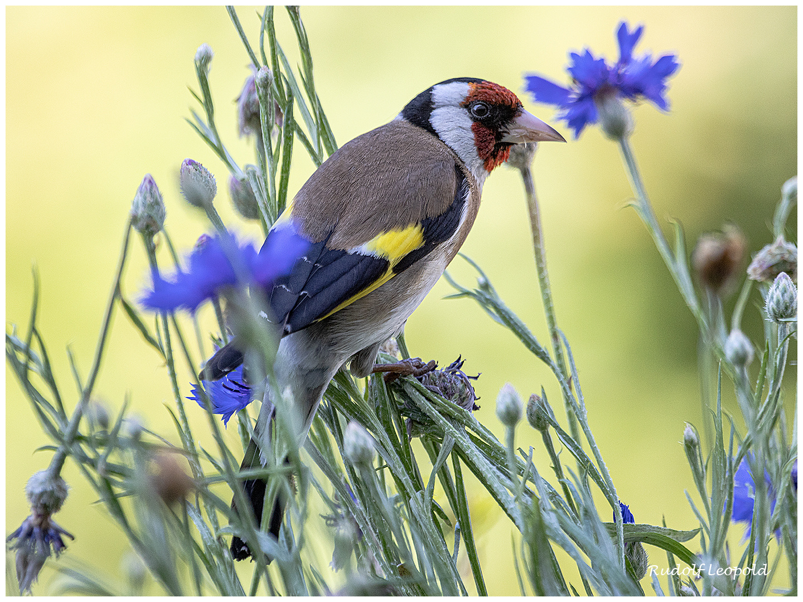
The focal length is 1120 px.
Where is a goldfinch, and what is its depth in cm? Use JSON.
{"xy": [380, 242], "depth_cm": 27.6}
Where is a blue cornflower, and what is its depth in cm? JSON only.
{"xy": [222, 269], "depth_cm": 18.7}
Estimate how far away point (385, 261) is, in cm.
27.5
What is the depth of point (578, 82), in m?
0.242
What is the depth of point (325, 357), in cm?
26.6
